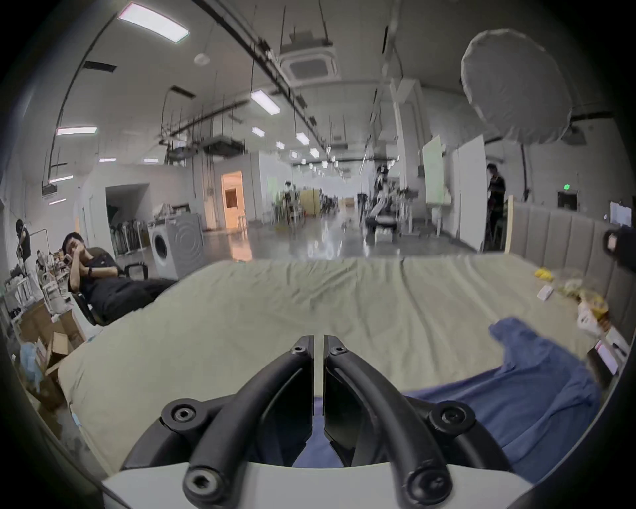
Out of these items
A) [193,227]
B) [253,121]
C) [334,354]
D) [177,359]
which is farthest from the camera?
[253,121]

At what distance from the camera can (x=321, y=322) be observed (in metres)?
0.487

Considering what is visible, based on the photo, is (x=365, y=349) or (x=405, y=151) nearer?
(x=365, y=349)

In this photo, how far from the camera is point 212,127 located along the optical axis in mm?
5315

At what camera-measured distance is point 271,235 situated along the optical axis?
482.1 centimetres

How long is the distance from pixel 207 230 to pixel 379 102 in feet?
26.130

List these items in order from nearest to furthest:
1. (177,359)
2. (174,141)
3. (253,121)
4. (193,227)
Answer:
(177,359), (193,227), (174,141), (253,121)

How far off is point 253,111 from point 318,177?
3.634 metres

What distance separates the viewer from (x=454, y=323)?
15.76 inches

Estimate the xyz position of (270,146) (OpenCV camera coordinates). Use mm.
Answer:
(-2014, -4553, 6911)

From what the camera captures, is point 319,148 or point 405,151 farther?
point 319,148

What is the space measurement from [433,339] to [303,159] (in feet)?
26.231

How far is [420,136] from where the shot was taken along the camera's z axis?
4590 mm

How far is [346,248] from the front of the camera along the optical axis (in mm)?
3211

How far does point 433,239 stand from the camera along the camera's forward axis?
3289 millimetres

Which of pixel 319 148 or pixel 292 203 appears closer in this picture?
pixel 292 203

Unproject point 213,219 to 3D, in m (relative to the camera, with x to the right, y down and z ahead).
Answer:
(-4.217, -1.459, 6.800)

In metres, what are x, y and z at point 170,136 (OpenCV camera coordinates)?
(-4.725, -3.814, 4.003)

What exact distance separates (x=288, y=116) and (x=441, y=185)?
5716 mm

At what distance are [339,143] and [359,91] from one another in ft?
7.776

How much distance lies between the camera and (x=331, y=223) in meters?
5.831

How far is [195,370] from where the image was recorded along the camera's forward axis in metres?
0.308

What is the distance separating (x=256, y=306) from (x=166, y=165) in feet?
25.467
